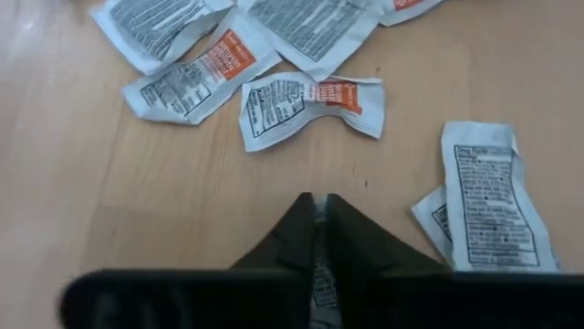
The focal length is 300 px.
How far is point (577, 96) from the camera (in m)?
0.10
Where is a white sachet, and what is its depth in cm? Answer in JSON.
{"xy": [317, 30], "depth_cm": 9.8}
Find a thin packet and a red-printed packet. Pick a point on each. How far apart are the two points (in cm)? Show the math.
Thin packet: pixel (152, 28), depth ≈ 10.3 cm
Red-printed packet: pixel (177, 96), depth ≈ 10.0 cm
Offset across the image ≈ 2.7 cm
Depth offset = 10.3 - 10.0 = 0.3 cm
Distance = sqrt(offset across the image^2 + depth offset^2) = sqrt(2.7^2 + 0.3^2) = 2.7 cm
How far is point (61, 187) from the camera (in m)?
0.10
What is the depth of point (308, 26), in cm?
9.9
